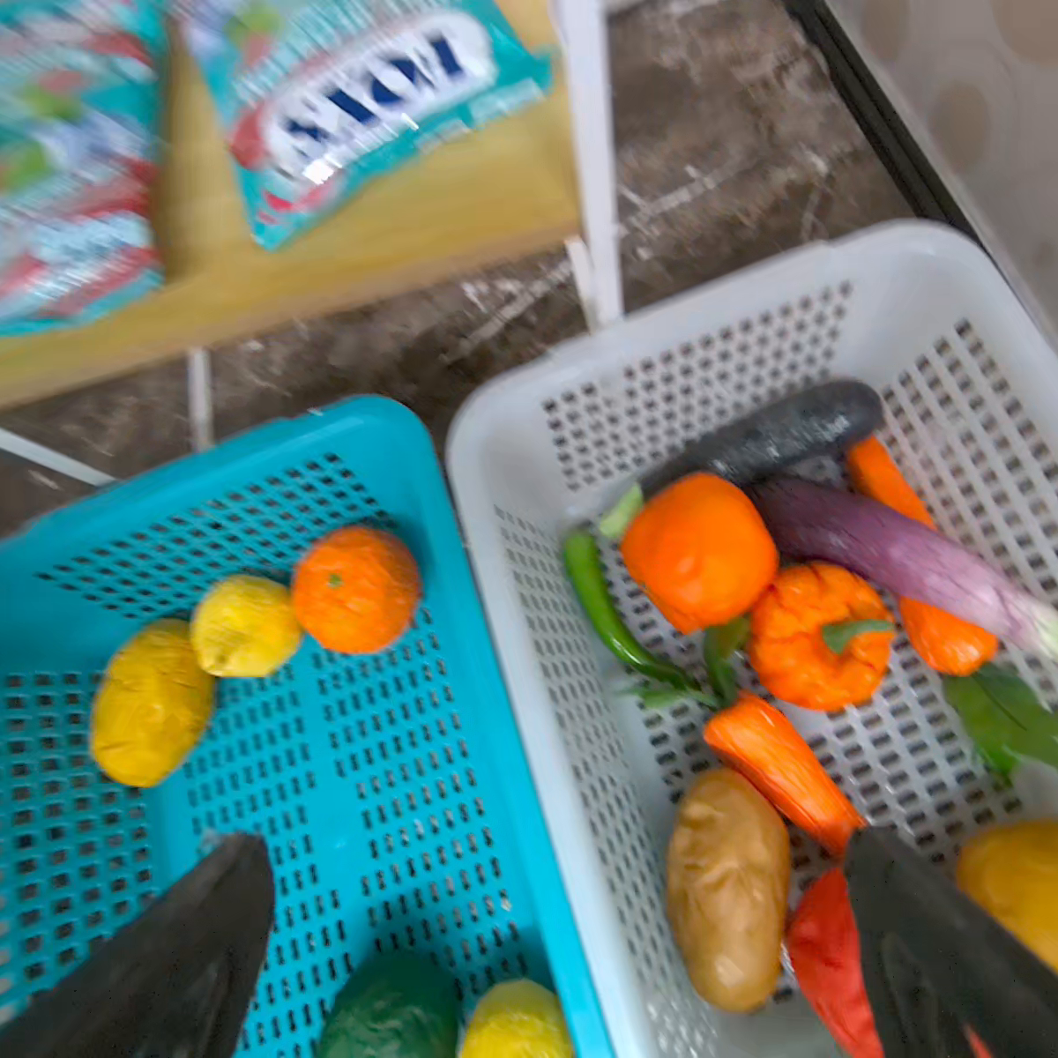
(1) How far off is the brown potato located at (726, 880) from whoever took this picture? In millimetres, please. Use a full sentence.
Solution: In this image, the depth of the brown potato located at (726, 880) is roughly 252 mm.
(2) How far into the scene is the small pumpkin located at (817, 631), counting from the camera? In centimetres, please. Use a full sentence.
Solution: The depth of the small pumpkin located at (817, 631) is 28.3 cm.
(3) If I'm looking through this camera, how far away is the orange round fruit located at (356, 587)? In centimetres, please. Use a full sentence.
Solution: The camera sees the orange round fruit located at (356, 587) at a depth of 31.3 cm.
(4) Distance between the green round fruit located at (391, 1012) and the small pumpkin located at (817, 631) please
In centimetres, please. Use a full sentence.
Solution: The real-world distance between the green round fruit located at (391, 1012) and the small pumpkin located at (817, 631) is approximately 25.3 cm.
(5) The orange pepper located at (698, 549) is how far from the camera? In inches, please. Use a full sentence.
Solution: Seen from the camera, the orange pepper located at (698, 549) lies at a depth of 11.1 in.
